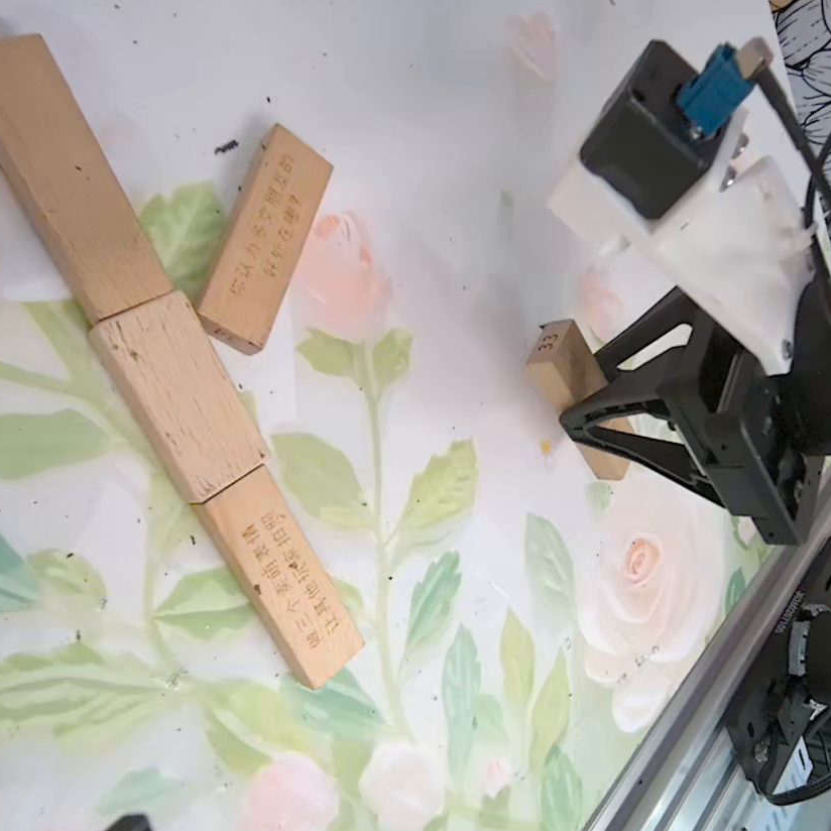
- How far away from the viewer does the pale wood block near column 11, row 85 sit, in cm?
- Estimated at 19 cm.
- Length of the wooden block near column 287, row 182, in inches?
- That's around 3 in.
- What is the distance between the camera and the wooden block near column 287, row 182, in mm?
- Depth: 246 mm.
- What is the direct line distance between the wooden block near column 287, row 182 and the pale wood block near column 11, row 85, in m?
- It's about 0.08 m.
